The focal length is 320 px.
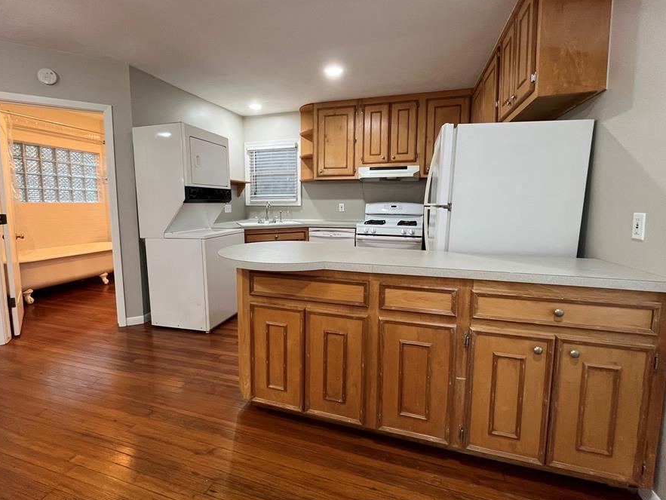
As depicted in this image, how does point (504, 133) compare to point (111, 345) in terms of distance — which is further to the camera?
point (111, 345)

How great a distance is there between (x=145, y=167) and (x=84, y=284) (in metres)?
2.99

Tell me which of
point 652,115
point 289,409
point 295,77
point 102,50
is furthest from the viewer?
point 295,77

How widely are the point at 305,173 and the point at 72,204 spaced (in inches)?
144

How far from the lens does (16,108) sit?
3237 millimetres

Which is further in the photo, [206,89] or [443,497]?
[206,89]

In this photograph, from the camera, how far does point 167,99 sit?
3.17 meters

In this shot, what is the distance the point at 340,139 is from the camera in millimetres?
3948

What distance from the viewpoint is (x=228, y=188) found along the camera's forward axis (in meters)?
3.47

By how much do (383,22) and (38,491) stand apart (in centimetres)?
315

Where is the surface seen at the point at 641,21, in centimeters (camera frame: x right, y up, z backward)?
(129, 97, -137)

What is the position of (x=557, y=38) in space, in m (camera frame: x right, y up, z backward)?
(1.09, 1.04, -1.57)

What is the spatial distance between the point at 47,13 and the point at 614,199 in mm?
3477

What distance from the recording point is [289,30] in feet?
7.27

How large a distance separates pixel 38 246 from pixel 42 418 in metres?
3.63

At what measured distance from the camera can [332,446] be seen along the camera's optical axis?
5.25 ft

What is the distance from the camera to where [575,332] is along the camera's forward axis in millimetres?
1330

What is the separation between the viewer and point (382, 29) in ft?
7.37

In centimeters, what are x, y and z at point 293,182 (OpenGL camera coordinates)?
(-58, 98, -447)

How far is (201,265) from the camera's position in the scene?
2793 mm

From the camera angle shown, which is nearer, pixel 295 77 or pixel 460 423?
pixel 460 423

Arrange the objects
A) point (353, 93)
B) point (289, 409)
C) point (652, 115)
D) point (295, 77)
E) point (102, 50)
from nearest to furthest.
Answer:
point (652, 115)
point (289, 409)
point (102, 50)
point (295, 77)
point (353, 93)

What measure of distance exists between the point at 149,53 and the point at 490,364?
3.28 metres
